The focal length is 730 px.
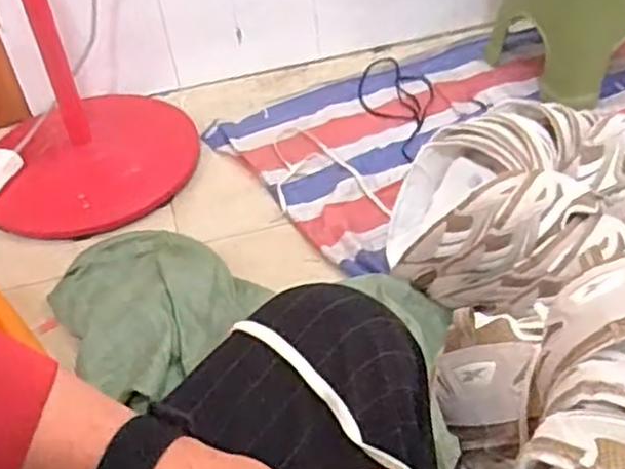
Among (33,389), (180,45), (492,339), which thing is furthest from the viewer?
(180,45)

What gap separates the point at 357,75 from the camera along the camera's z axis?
5.100 ft

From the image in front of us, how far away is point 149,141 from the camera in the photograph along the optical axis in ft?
4.716

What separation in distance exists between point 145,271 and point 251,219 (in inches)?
8.20

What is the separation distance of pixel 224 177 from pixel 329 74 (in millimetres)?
436

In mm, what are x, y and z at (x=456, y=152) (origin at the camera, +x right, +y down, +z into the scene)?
(210, -120, 1072)

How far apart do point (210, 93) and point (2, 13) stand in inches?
17.99

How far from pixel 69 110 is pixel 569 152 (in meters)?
0.930

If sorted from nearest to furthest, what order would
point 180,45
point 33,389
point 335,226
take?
point 33,389
point 335,226
point 180,45

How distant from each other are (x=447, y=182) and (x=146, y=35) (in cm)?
77.9

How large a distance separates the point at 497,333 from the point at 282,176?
79.7 cm

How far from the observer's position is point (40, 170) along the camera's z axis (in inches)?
54.22

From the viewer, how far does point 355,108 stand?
1470 mm

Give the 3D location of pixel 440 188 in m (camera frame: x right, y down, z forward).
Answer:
(0.188, -0.067, 1.076)

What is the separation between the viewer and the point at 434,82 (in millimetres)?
1514

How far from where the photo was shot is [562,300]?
19.37 inches

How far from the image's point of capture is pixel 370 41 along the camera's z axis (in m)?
1.683

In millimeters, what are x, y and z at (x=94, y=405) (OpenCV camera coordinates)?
(-96, 76, 316)

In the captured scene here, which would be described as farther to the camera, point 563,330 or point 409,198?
point 409,198

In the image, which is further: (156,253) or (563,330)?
(156,253)

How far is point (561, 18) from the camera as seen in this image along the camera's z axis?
135.0cm

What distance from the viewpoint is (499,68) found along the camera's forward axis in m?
1.479
